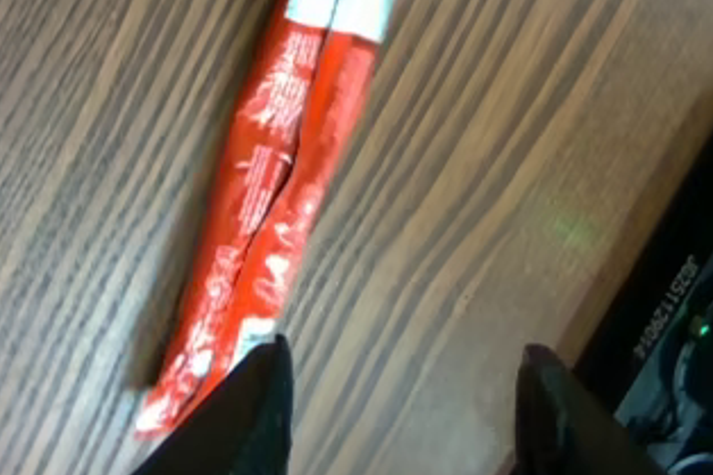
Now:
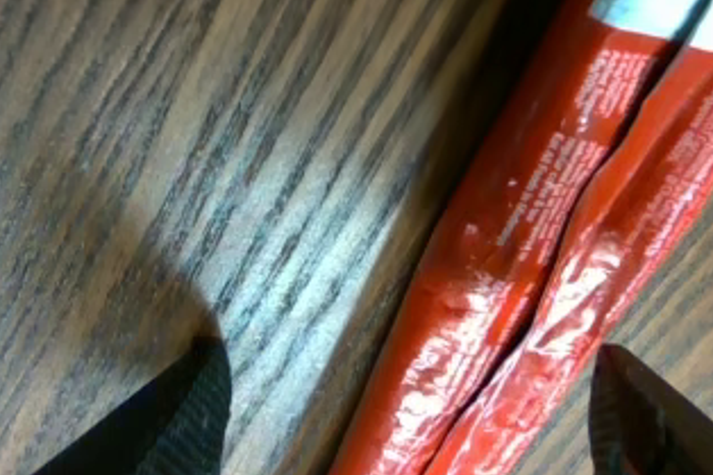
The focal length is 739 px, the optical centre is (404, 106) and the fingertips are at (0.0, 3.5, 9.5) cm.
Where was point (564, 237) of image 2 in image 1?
[293, 127]
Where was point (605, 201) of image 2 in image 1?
[310, 107]
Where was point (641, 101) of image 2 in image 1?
[318, 58]
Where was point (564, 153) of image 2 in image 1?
[284, 82]
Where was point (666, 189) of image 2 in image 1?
[337, 100]
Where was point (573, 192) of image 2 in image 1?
[293, 101]
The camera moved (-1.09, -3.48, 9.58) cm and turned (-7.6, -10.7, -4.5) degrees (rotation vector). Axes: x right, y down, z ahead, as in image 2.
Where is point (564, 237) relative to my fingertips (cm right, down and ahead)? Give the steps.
Same point in image 1: (293, 127)
Lens distortion: small
Corrected for the turn = (293, 127) rotated by (7.6, 10.7, 4.5) degrees = (434, 25)
Shift in y = 25 - 237 = -212 px
Pixels from centre = 25 - 106 = -81 px
Depth = (focal length * move down - pixels from centre * move ahead) / shift = (739 * (-3.48) - (-81) * 9.58) / (-212) = (-2571.72 - (-775.98)) / (-212) = -1795.74 / (-212) = 8.5 cm
Right of the camera = (x - centre x) * depth / focal length = (564 - 404) * 8.5 / 739 = 1.8 cm
Down from the camera = (y - centre y) * depth / focal length = (237 - 106) * 8.5 / 739 = 1.5 cm
From the fingertips = (right, down, depth) - fingertips = (1.8, 1.5, 8.5) - (0.0, 3.5, 9.5) = (1.8, -2.0, -1.0) cm
Between the fingers? no
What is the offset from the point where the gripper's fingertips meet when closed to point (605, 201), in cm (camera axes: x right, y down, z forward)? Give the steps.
Same point in image 1: (310, 107)
Lens distortion: small
Corrected for the turn = (310, 107) rotated by (7.6, 10.7, 4.5) degrees = (452, 7)
Shift in y = 7 - 201 = -194 px
Pixels from centre = 7 - 106 = -99 px
Depth = (focal length * move down - pixels from centre * move ahead) / shift = (739 * (-3.48) - (-99) * 9.58) / (-194) = (-2571.72 - (-948.42)) / (-194) = -1623.3 / (-194) = 8.4 cm
Right of the camera = (x - centre x) * depth / focal length = (605 - 404) * 8.4 / 739 = 2.3 cm
Down from the camera = (y - centre y) * depth / focal length = (201 - 106) * 8.4 / 739 = 1.1 cm
From the fingertips = (right, down, depth) - fingertips = (2.3, 1.1, 8.4) - (0.0, 3.5, 9.5) = (2.3, -2.4, -1.1) cm
Between the fingers? no
